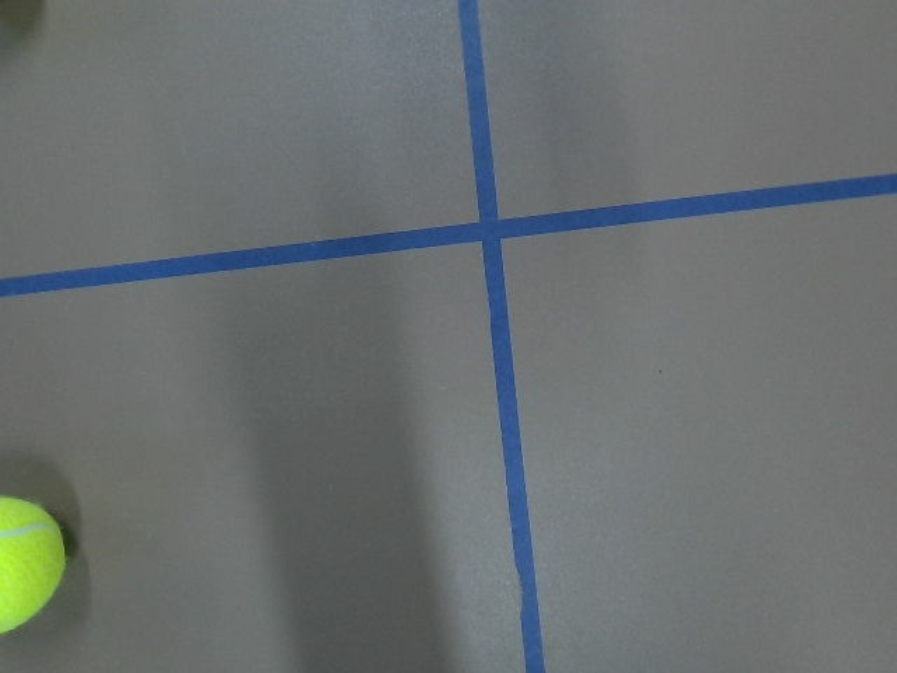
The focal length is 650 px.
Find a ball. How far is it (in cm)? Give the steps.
Location: (23, 561)
Opposite edges: (33, 502), (33, 617)
Apparent size = 617 - 502 = 115 px
Actual size ≈ 5.7 cm
Distance = focal length · actual size / apparent size = 650 · 5.7 / 115 = 32.2 cm
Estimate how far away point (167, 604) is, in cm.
36.2
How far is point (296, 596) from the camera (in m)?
0.358
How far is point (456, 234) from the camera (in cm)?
34.7
